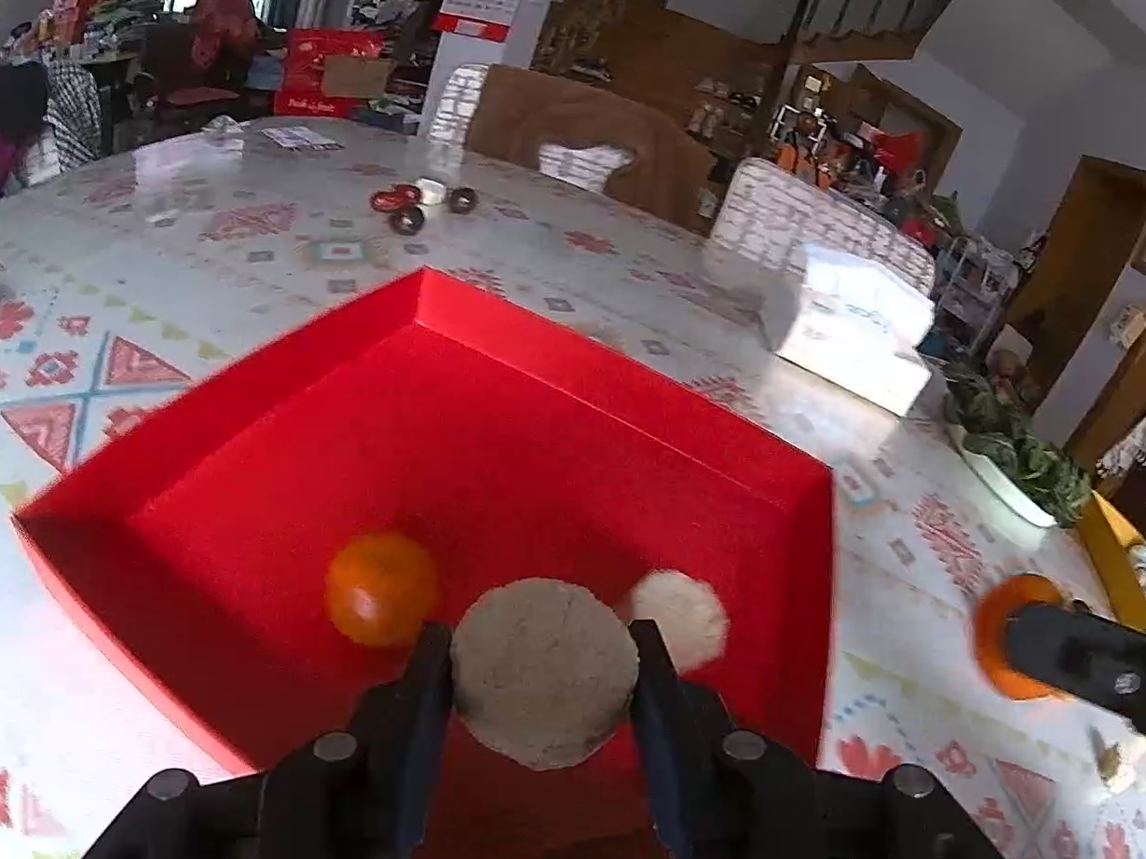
**Question:** Is the orange near [380, 580] small enough across to fit a 1.6cm opening? Yes or no?
**Answer:** no

**Question:** Planning a pinch grasp: is the pale round fruit near [545, 660] narrower than the 5.4cm finger gap? Yes or no?
**Answer:** yes

**Question:** Estimate the camera's range to the pale round fruit near [545, 660].
**Answer:** 10.2cm

